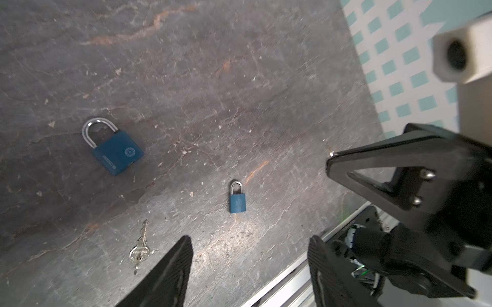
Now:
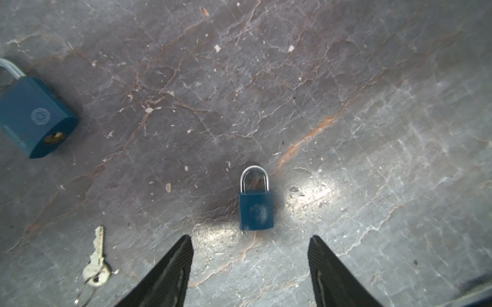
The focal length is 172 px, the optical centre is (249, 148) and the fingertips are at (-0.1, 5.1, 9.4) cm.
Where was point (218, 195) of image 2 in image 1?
[218, 197]
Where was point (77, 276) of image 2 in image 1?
[122, 260]
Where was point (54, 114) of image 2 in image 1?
[138, 151]
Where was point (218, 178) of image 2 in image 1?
[218, 188]
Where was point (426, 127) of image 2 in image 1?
[299, 166]
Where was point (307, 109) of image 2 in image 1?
[257, 156]
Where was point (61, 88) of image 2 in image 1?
[133, 137]
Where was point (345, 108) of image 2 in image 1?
[271, 157]
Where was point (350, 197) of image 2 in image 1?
[275, 196]
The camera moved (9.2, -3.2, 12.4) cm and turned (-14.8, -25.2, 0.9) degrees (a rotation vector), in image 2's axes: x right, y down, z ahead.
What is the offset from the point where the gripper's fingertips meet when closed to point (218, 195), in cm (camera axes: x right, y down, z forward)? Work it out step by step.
Match in image 1: (218, 197)
Lens distortion: small
Without the rotation = (218, 197) rotated by (14.8, 25.2, -0.9) degrees = (296, 151)
Parallax in x = 296 - 218 = 78 px
Pixels from centre = 296 - 249 = 47 px
Depth = (focal length · move right - pixels from centre · move ahead) / parallax = (172 · 9.2 - 47 · 12.4) / 78 = (1582.4 - 582.8) / 78 = 999.6 / 78 = 12.8 cm
Right of the camera ≈ -2.3 cm
Down from the camera ≈ 3.3 cm
Offset = (right, down, depth) - fingertips = (-2.3, 3.3, 12.8) - (-0.1, 5.1, 9.4) = (-2.2, -1.8, 3.4) cm
Would closing now pinch that exact spot? no
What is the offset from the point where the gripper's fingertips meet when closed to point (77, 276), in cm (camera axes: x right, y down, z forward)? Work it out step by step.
Match in image 1: (122, 260)
Lens distortion: small
Without the rotation = (122, 260) rotated by (14.8, 25.2, -0.9) degrees = (223, 193)
Parallax in x = 223 - 77 = 146 px
Pixels from centre = 223 - 249 = -26 px
Depth = (focal length · move right - pixels from centre · move ahead) / parallax = (172 · 9.2 - (-26) · 12.4) / 146 = (1582.4 - (-322.4)) / 146 = 1904.8 / 146 = 13.0 cm
Right of the camera ≈ -13.0 cm
Down from the camera ≈ 9.1 cm
Offset = (right, down, depth) - fingertips = (-13.0, 9.1, 13.0) - (-0.1, 5.1, 9.4) = (-12.9, 4.0, 3.6) cm
Would closing now pinch that exact spot? no
